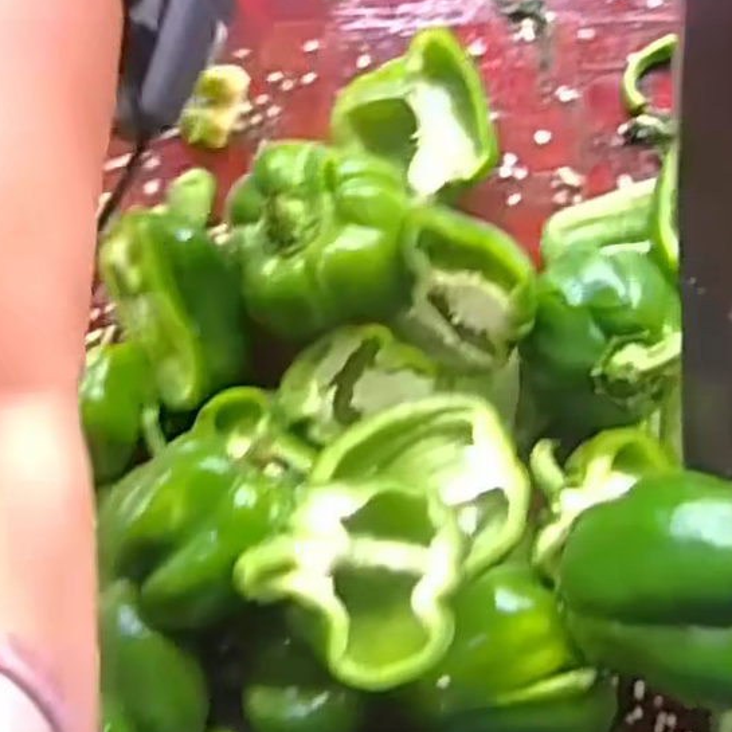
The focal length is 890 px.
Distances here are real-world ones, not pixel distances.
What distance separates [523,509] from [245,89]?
0.778 feet

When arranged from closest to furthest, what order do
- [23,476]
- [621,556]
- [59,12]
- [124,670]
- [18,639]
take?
[18,639]
[23,476]
[59,12]
[621,556]
[124,670]

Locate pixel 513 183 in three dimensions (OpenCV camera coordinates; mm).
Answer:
(68, -83, 412)

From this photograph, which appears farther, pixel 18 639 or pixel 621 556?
pixel 621 556

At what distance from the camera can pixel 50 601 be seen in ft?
0.676

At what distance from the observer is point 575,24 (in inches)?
16.42

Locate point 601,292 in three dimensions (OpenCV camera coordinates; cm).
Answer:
(8.8, -2.7, 33.3)

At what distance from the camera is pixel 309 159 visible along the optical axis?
362 millimetres

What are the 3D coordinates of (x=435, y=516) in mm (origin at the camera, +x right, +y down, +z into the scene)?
(25, 54, 315)

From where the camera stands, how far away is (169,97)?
1.105 feet

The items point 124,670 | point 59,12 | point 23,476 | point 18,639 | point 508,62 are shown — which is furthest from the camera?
point 508,62

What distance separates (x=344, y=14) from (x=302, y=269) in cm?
16.0

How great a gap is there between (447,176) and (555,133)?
62 mm

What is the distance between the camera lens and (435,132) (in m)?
0.389

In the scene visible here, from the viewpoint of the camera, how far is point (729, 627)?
27.4cm

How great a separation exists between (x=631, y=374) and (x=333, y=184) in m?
0.137

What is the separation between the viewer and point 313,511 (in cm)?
32.0

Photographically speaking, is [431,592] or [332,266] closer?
[431,592]

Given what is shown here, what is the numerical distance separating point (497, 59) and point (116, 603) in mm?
292

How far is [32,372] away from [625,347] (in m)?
0.209

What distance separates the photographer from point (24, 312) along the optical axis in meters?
0.232

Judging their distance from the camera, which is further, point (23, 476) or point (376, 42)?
point (376, 42)

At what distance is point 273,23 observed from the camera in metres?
0.440
